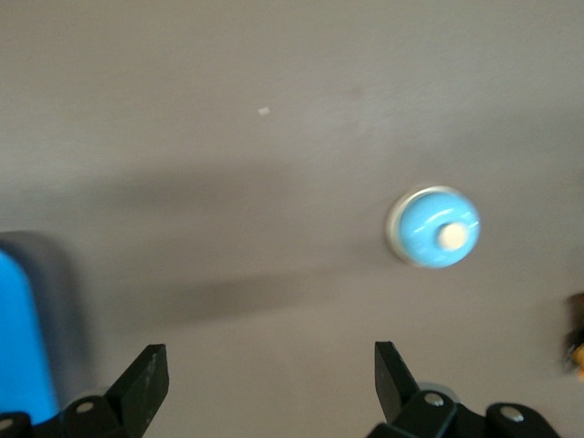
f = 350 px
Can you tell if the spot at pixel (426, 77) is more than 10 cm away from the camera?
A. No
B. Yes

B

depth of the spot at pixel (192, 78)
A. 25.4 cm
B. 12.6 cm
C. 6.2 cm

A

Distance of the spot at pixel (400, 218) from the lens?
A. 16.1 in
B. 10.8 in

B

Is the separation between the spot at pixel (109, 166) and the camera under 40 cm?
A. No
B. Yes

B

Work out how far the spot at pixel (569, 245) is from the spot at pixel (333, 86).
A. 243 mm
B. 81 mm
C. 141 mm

A

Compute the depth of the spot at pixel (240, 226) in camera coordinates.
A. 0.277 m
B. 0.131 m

A

